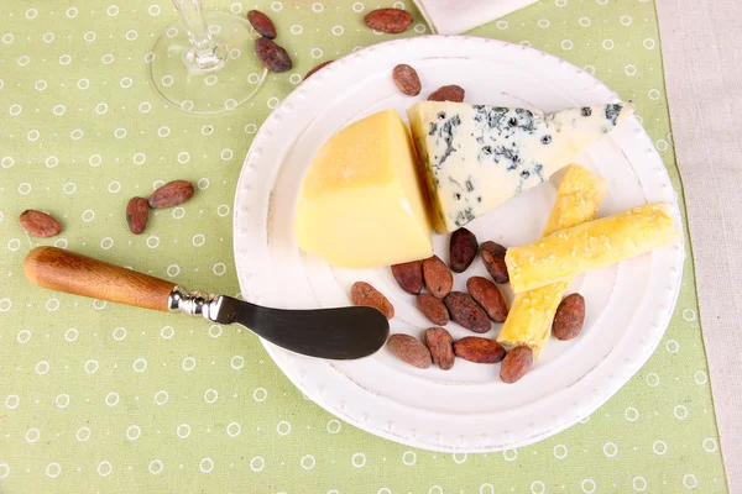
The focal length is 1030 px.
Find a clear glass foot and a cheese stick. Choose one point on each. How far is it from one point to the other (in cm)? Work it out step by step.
Clear glass foot: at (208, 66), depth ≈ 58.3 cm
Cheese stick: at (549, 298), depth ≈ 49.1 cm
Offset in the image plane ≈ 21.8 cm
Depth offset = 58.3 - 49.1 = 9.2 cm
Total distance = √(offset in the image plane² + depth offset²) = √(21.8² + 9.2²) = 23.7 cm
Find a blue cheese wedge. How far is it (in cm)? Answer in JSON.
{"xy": [498, 151], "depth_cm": 50.6}
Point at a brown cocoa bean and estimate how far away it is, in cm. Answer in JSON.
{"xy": [466, 311], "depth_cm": 49.7}
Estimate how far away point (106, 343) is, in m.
0.518
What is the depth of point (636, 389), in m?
0.506
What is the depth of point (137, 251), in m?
0.538
